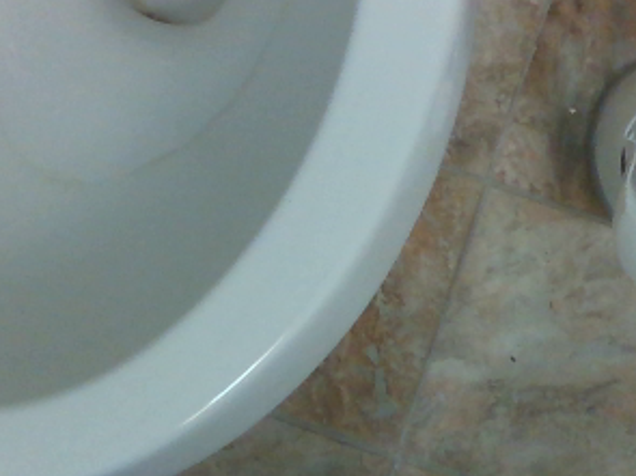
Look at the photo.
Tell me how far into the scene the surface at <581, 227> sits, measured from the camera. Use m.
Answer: 0.892 meters.
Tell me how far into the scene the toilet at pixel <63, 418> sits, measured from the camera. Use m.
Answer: 0.507 meters.
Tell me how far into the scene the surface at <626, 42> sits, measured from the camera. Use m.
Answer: 0.902 meters.
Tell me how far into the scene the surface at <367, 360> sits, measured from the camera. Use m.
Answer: 0.889 meters.
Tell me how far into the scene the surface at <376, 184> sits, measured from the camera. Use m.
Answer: 0.510 meters.
